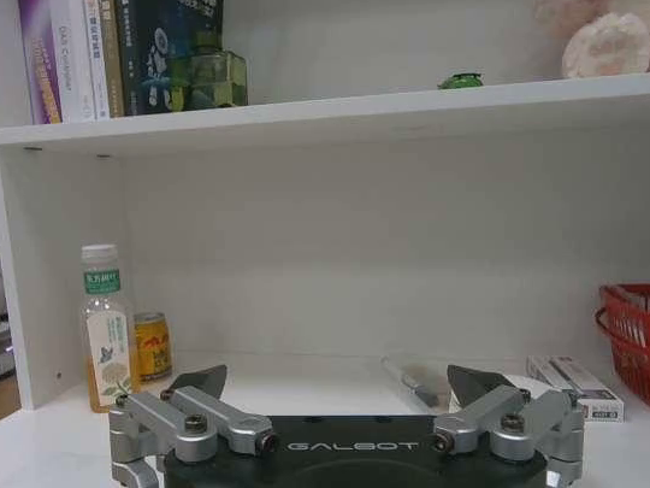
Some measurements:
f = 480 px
[request] the tiny green toy car at pixel (460, 81) vs the spot at (556, 269), which is further away
Answer in a sentence.
[reply] The more distant is the spot at (556, 269).
[request] How far away from the viewer does the bottle at pixel (106, 347) sit in mm? Tell me briefly.
[reply] Estimated at 551 mm.
[request] Could you estimate how far the can at pixel (153, 347) is from the camera in mm? Answer in a sentence.
[reply] The depth is 640 mm.
[request] Measure the spot at (264, 43) to the bottle at pixel (106, 347), straight line. [mm] Answer in a sentence.
[reply] That's roughly 477 mm.
[request] Which one is closer up, the spot at (384, 392) or the spot at (241, 303)? Tell me briefly.
[reply] Going with the spot at (384, 392).
[request] What is the distance between the can at pixel (153, 347) and the tiny green toy car at pixel (460, 81), measured point to point in mm? Tell me briefly.
[reply] Approximately 506 mm.
